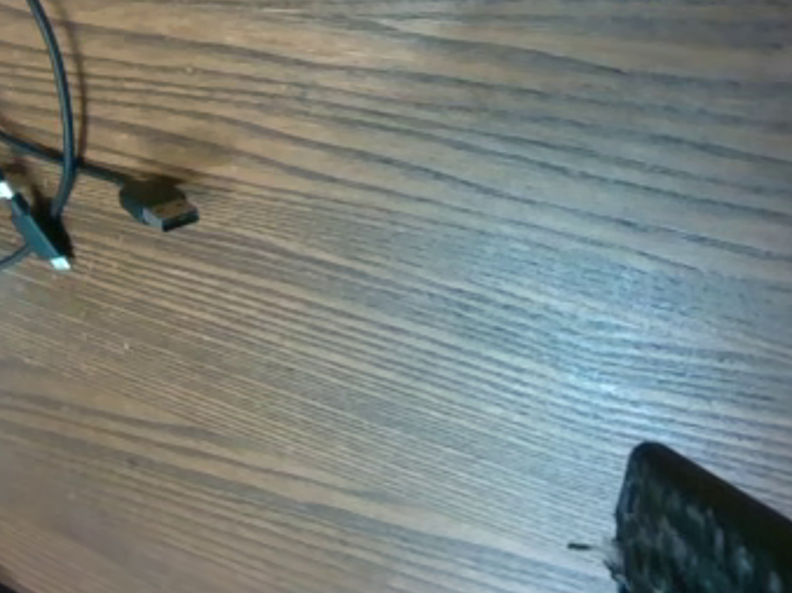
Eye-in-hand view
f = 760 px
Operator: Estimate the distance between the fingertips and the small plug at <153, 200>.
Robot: about 14.4cm
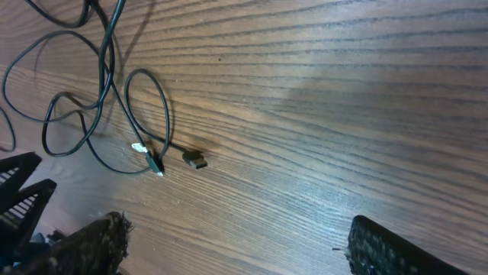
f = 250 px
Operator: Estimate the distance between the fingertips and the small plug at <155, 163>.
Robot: about 20.7cm
